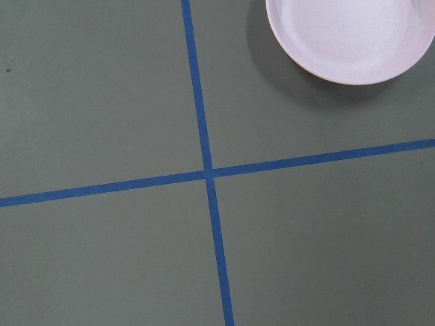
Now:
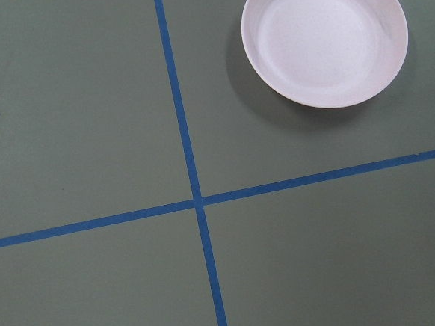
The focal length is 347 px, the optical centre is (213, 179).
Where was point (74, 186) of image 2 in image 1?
[83, 149]
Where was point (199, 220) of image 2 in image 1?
[208, 192]
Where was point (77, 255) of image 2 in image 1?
[83, 219]
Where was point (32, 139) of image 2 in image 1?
[42, 98]
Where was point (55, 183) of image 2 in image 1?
[64, 145]
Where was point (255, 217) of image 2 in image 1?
[266, 193]
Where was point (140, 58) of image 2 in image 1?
[157, 20]
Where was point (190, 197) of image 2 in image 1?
[201, 168]
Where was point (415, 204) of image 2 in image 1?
[431, 190]
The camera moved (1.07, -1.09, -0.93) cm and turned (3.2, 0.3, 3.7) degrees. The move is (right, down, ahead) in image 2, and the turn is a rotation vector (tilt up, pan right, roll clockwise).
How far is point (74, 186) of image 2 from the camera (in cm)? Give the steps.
In image 1: (83, 149)
Lens distortion: small
Corrected for the turn = (83, 149) rotated by (-3.2, -0.3, -3.7) degrees = (80, 177)
Shift in y = 177 - 186 = -9 px, too small to triangulate
Depth by eye ≈ 41.1 cm
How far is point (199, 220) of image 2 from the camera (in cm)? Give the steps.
In image 1: (208, 192)
Lens distortion: small
Corrected for the turn = (208, 192) rotated by (-3.2, -0.3, -3.7) degrees = (208, 212)
Shift in x = 208 - 199 = 9 px, too small to triangulate
Depth by eye ≈ 40.6 cm
